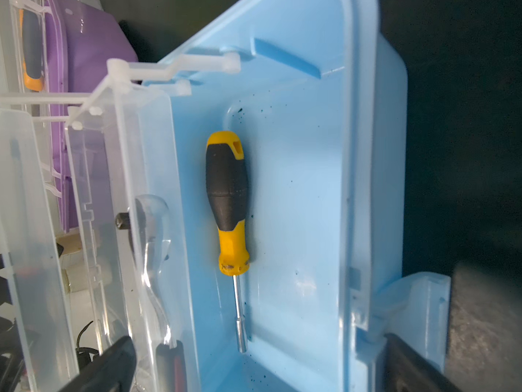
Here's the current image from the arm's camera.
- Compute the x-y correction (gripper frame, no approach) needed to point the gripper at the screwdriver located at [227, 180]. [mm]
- Left 16 mm, up 28 mm
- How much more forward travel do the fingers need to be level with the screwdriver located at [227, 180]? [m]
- 0.109 m
